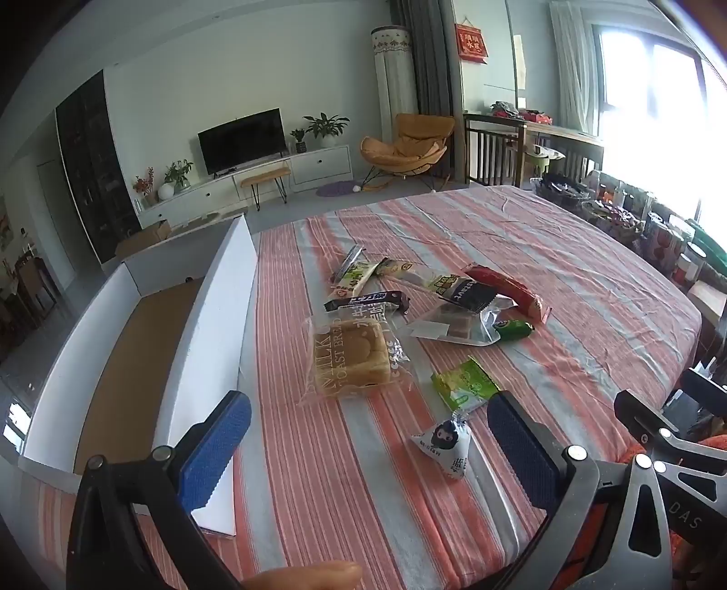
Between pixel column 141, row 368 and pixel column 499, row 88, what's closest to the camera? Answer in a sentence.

Looking at pixel column 141, row 368 and pixel column 499, row 88, the camera sits closer to pixel column 141, row 368.

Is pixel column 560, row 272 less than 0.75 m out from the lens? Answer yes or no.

Yes.

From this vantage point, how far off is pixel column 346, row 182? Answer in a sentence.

Pixel column 346, row 182 has a depth from the camera of 2.56 m.

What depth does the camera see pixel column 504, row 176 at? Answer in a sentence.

Relative to the camera, pixel column 504, row 176 sits at a depth of 1.84 m.

